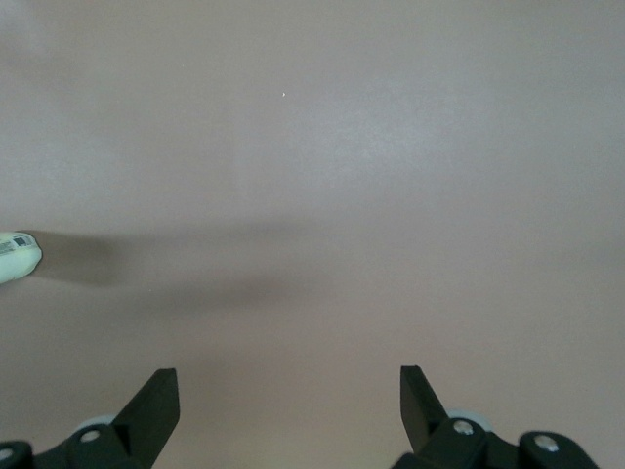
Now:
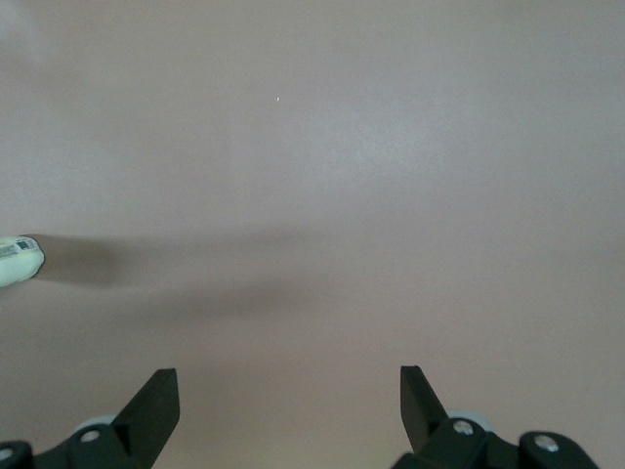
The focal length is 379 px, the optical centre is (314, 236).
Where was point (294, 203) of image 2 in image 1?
[299, 202]
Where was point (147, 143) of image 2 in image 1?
[149, 138]
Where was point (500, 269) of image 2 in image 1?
[507, 272]
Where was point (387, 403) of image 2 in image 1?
[390, 405]
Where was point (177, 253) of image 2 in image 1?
[178, 252]
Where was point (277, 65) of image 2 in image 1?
[284, 60]
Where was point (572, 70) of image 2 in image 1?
[587, 69]
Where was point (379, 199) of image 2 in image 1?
[386, 199]
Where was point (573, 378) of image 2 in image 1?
[579, 383]
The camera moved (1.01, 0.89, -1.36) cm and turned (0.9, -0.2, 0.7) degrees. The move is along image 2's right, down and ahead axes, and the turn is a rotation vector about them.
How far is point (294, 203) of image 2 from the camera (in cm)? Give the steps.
Match in image 1: (299, 202)
Lens distortion: small
Without the rotation = (299, 202) rotated by (-0.9, 0.2, -0.7) degrees = (300, 208)
Shift in x = 300 − 294 = 6 px, too small to triangulate
Depth ≈ 60.1 cm
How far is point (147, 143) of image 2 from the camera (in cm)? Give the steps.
Match in image 1: (149, 138)
Lens distortion: small
Without the rotation = (149, 138) rotated by (-0.9, 0.2, -0.7) degrees = (150, 146)
Shift in x = 150 − 147 = 3 px, too small to triangulate
Depth ≈ 58.7 cm
